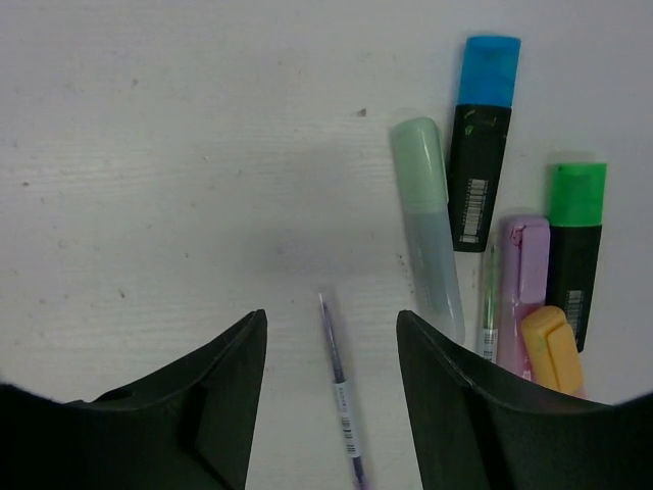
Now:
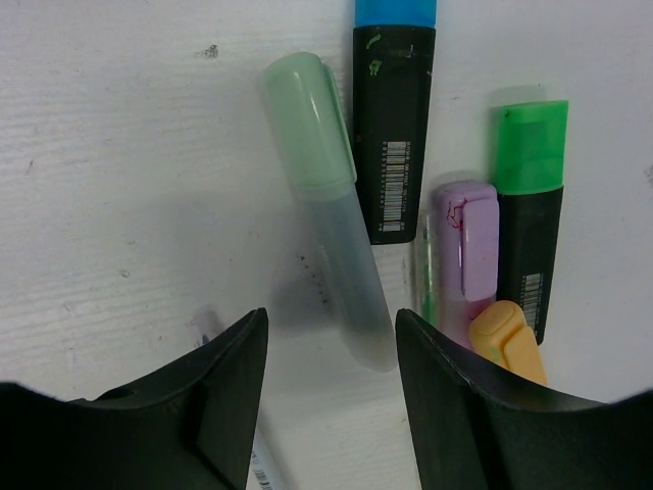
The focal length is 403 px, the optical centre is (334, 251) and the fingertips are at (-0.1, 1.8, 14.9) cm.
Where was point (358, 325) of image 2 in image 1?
[437, 309]
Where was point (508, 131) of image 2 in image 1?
[560, 180]
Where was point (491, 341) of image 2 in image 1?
[538, 331]
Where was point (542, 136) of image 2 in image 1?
[586, 186]
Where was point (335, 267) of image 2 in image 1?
[426, 263]
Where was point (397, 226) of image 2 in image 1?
[473, 239]
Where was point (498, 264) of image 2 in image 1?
[547, 277]
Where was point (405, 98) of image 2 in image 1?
[487, 151]
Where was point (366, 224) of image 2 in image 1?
[452, 234]
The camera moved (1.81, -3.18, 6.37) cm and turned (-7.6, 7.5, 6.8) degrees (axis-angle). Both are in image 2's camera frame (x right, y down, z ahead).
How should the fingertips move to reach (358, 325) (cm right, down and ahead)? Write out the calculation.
In image 1: (437, 309)
Lens distortion: small
Corrected for the turn = (437, 309) rotated by (7.6, -7.5, -6.8) degrees = (385, 245)
Shift in y = 245 - 325 = -80 px
Pixels from centre = 245 - 251 = -6 px
Depth = (focal length × move down - pixels from centre × move ahead) / shift = (403 × (-3.18) - (-6) × 6.37) / (-80) = (-1281.54 - (-38.22)) / (-80) = -1243.32 / (-80) = 15.5 cm
Right of the camera = (x - centre x) × depth / focal length = (358 - 334) × 15.5 / 403 = 0.9 cm
Down from the camera = (y - centre y) × depth / focal length = (325 - 251) × 15.5 / 403 = 2.8 cm
Offset = (right, down, depth) - fingertips = (0.9, 2.8, 15.5) - (-0.1, 1.8, 14.9) = (1.0, 1.0, 0.6) cm
Between the fingers? maybe
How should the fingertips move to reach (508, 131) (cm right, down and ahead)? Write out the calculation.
In image 1: (560, 180)
Lens distortion: small
Corrected for the turn = (560, 180) rotated by (7.6, -7.5, -6.8) degrees = (489, 106)
Shift in y = 106 - 131 = -25 px
Pixels from centre = 106 - 251 = -145 px
Depth = (focal length × move down - pixels from centre × move ahead) / shift = (403 × (-3.18) - (-145) × 6.37) / (-25) = (-1281.54 - (-923.65)) / (-25) = -357.89 / (-25) = 14.3 cm
Right of the camera = (x - centre x) × depth / focal length = (508 - 334) × 14.3 / 403 = 6.2 cm
Down from the camera = (y - centre y) × depth / focal length = (131 - 251) × 14.3 / 403 = -4.3 cm
Offset = (right, down, depth) - fingertips = (6.2, -4.3, 14.3) - (-0.1, 1.8, 14.9) = (6.3, -6.1, -0.6) cm
Between the fingers? no
